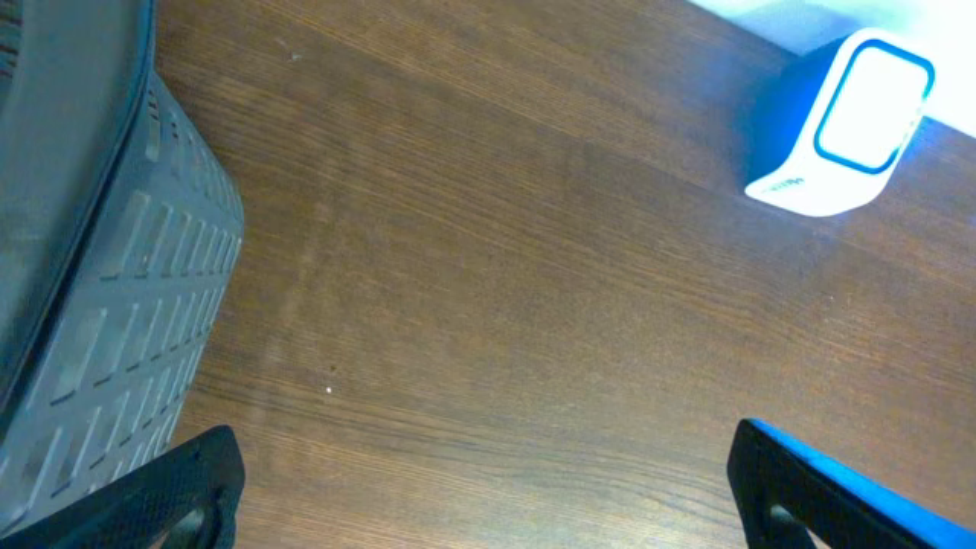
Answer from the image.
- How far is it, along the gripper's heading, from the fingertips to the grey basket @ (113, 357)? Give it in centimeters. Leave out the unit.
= 6.6
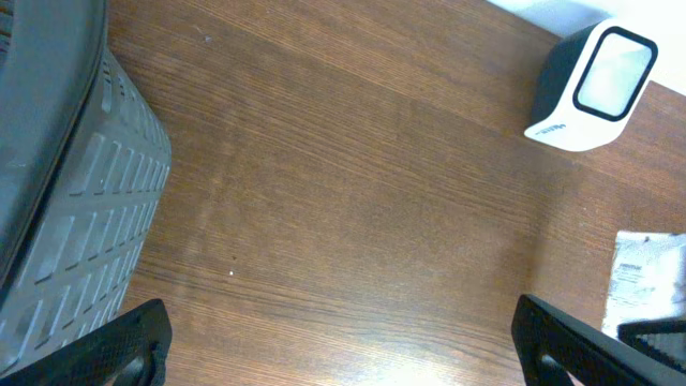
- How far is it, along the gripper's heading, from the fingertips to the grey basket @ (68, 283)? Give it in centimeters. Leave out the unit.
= 5.8
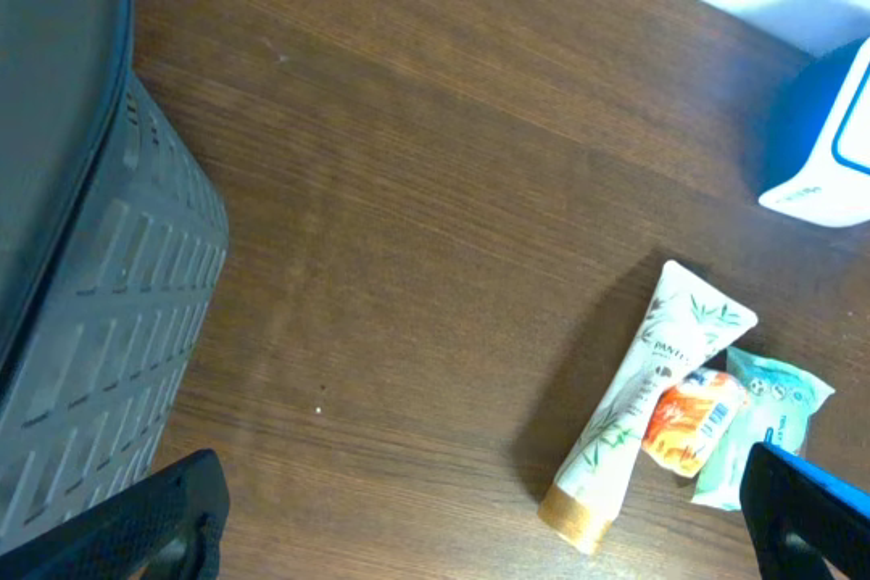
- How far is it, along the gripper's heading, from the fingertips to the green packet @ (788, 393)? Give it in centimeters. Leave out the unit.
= 24.0
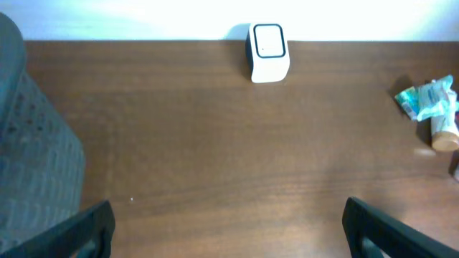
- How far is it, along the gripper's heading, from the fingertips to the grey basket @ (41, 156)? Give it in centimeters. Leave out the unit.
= 16.6
